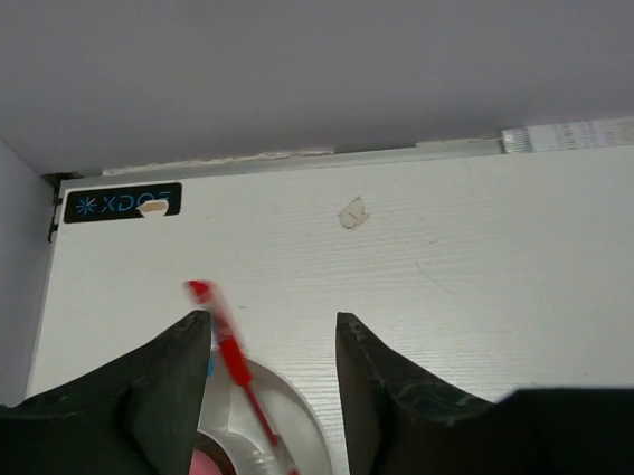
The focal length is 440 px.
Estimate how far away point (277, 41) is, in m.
0.316
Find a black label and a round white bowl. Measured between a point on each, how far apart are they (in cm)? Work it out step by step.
Black label: at (122, 203), depth ≈ 40.5 cm
Round white bowl: at (315, 423), depth ≈ 31.6 cm
Difference across the image ≈ 24.4 cm
Depth difference = 40.5 - 31.6 = 8.9 cm
Total distance = √(difference across the image² + depth difference²) = √(24.4² + 8.9²) = 26.0 cm
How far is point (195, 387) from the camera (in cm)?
10.9
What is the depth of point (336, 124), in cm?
40.0
